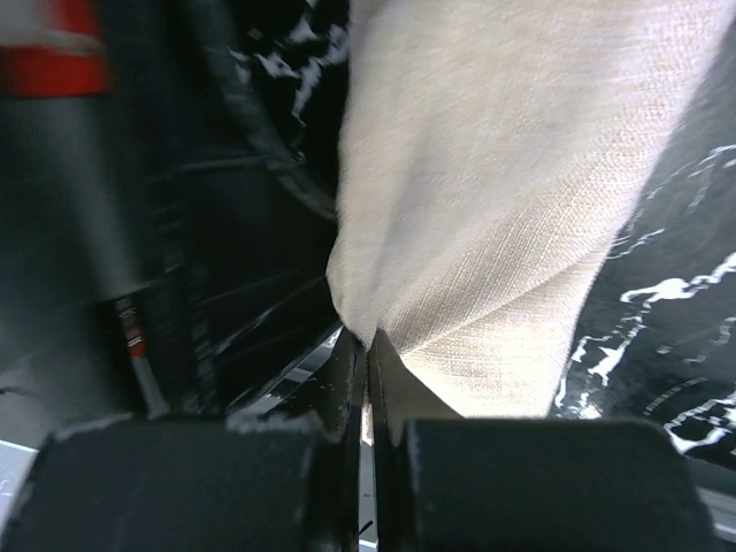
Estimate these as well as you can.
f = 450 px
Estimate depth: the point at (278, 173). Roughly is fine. About 87 millimeters
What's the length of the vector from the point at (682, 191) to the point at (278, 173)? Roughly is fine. About 122 millimeters
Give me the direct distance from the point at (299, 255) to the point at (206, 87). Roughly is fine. About 51 millimeters
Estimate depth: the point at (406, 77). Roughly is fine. About 119 millimeters
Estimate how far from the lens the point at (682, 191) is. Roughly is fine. About 135 millimeters
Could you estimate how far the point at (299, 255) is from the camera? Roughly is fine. About 111 millimeters
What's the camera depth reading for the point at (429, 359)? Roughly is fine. About 162 millimeters
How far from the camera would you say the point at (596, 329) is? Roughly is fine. About 171 millimeters
